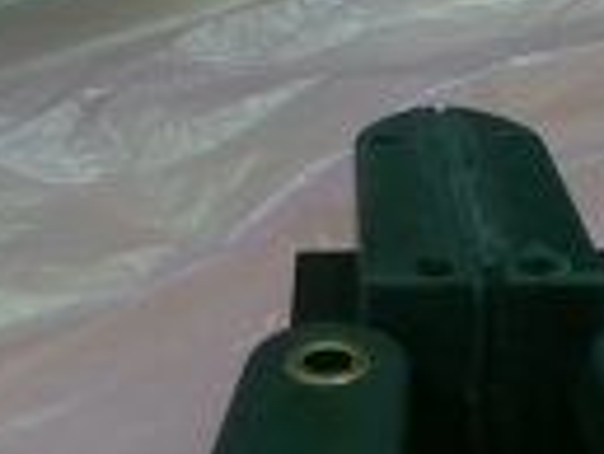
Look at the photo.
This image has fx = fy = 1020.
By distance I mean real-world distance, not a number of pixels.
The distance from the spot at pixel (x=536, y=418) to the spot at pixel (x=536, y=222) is 16 millimeters.
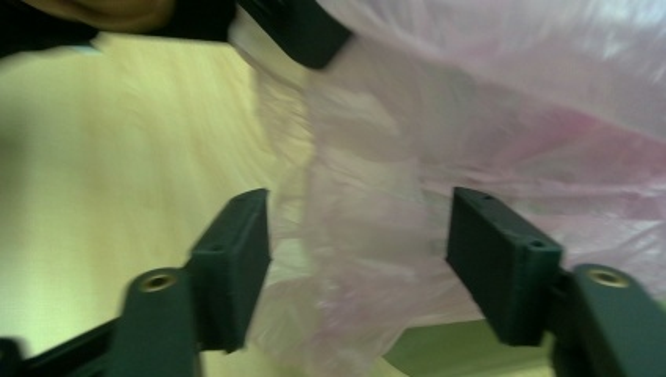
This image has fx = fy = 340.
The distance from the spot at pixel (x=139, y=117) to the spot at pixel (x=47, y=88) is 86 millimeters.
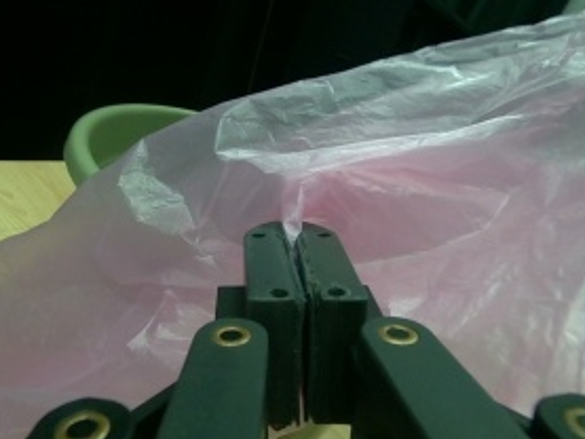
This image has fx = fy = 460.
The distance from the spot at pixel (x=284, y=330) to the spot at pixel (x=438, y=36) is 1893 millimeters.
